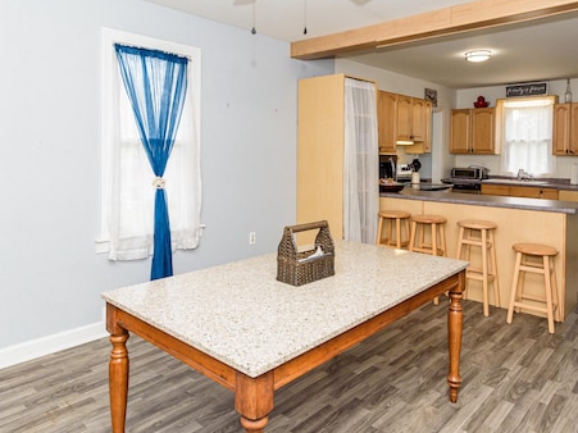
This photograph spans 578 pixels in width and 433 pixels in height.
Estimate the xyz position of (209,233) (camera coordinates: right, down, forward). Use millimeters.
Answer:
(-718, 152, 3936)

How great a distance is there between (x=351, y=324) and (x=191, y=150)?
2.49 metres

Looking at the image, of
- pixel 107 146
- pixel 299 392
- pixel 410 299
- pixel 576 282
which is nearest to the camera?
pixel 410 299

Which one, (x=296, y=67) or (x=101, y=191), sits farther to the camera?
(x=296, y=67)

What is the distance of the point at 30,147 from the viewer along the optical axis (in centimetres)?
282

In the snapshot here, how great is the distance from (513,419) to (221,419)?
1.52 meters

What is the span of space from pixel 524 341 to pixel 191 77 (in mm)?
3332

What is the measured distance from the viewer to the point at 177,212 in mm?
3651

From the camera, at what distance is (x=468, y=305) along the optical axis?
4145 millimetres

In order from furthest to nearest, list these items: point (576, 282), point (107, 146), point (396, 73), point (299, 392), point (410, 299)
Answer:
1. point (396, 73)
2. point (576, 282)
3. point (107, 146)
4. point (299, 392)
5. point (410, 299)

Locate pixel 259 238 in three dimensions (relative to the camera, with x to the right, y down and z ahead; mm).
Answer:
(-301, 222, 4431)

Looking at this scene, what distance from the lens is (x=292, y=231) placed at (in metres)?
1.99

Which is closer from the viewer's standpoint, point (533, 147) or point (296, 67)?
point (296, 67)

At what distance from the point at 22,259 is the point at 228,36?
2.51 meters

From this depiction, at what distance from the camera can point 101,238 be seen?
321cm

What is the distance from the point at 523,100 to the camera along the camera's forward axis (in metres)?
6.84

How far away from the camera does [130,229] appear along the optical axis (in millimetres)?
3365

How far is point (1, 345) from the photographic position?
2.82m

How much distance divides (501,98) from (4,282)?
23.7 feet

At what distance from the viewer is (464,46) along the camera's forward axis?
4731 millimetres

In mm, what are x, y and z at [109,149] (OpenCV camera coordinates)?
(-1323, -497, 3170)

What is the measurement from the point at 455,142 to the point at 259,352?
7.04 meters

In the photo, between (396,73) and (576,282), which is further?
(396,73)
